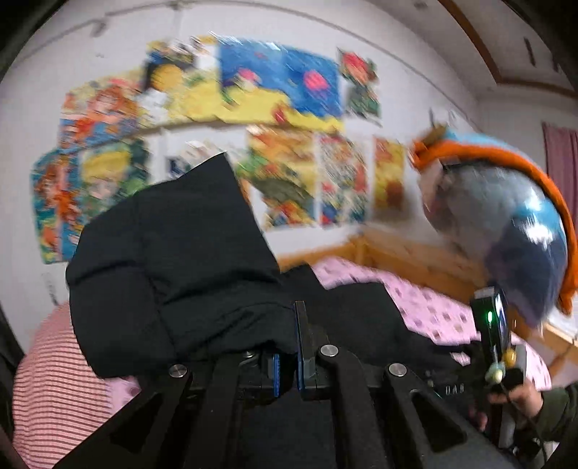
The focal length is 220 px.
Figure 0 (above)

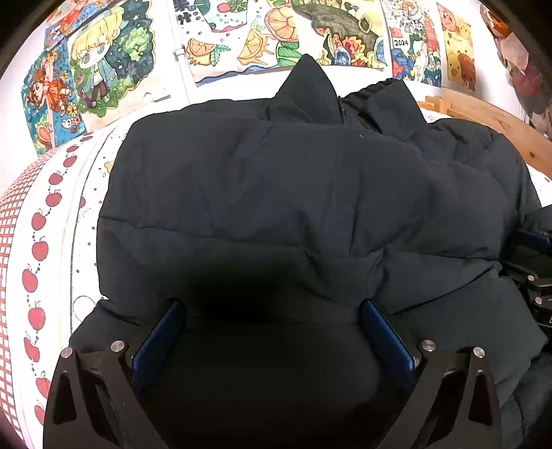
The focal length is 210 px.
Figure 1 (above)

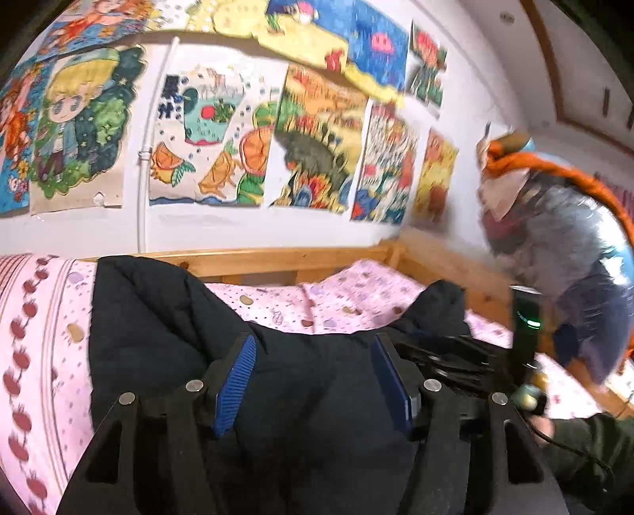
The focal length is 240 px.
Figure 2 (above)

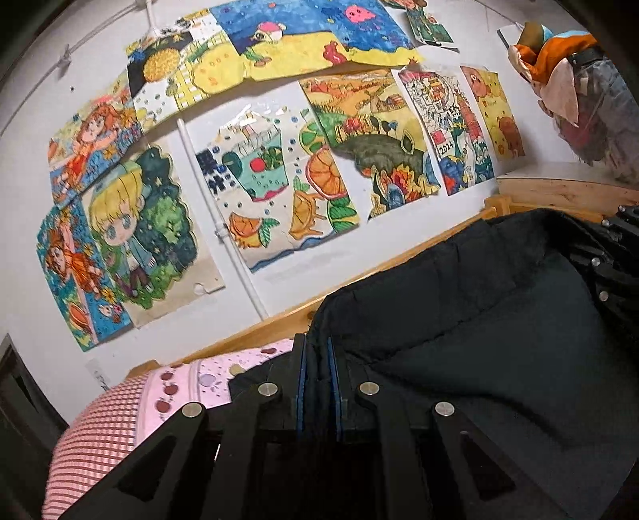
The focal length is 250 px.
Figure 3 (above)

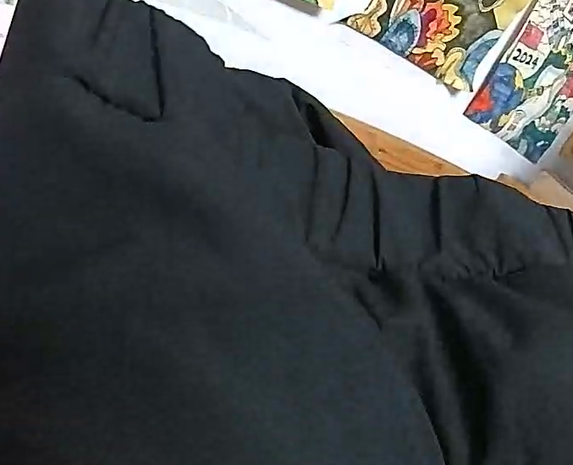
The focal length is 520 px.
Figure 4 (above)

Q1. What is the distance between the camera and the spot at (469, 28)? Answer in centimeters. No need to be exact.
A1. 59 cm.

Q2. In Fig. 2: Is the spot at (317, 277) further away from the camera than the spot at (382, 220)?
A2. Nope.

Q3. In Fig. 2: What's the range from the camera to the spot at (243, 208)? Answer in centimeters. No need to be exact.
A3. 53 cm.

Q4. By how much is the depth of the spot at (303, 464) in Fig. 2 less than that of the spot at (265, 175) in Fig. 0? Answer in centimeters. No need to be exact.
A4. 58 cm.

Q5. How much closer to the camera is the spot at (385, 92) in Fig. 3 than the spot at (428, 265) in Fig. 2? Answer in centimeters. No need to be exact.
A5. 22 cm.

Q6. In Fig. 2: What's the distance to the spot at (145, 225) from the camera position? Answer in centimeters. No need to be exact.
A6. 42 cm.

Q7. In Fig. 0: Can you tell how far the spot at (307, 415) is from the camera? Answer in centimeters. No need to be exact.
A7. 25 cm.

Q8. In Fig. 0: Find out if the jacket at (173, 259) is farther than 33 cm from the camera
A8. Nope.

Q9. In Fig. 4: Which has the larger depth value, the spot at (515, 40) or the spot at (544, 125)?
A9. The spot at (544, 125).

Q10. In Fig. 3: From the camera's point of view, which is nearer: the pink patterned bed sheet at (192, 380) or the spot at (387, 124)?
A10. The pink patterned bed sheet at (192, 380).

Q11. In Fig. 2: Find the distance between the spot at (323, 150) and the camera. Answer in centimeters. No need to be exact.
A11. 57 cm.

